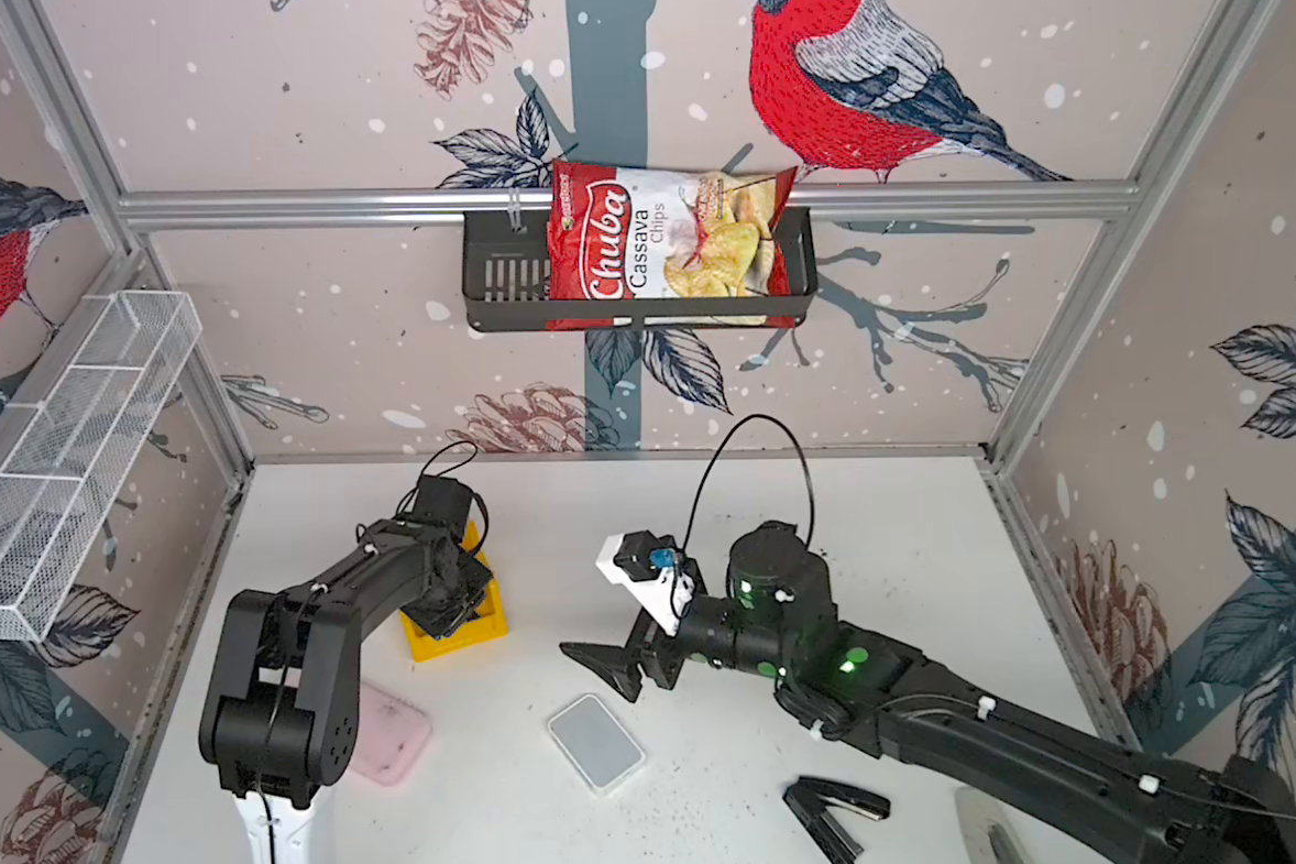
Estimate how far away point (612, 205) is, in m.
0.87
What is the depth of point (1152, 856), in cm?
43.9
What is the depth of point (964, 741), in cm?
51.9
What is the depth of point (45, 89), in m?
0.83
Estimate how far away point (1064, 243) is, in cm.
99.4
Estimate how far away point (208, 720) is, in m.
0.55
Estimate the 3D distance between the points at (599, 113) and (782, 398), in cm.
49.8
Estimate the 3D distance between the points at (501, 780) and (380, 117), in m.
0.76
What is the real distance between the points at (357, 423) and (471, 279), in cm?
38.9
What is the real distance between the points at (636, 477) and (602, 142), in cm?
48.2
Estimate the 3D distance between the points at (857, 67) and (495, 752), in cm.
86.1
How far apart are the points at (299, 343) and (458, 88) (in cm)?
41.5
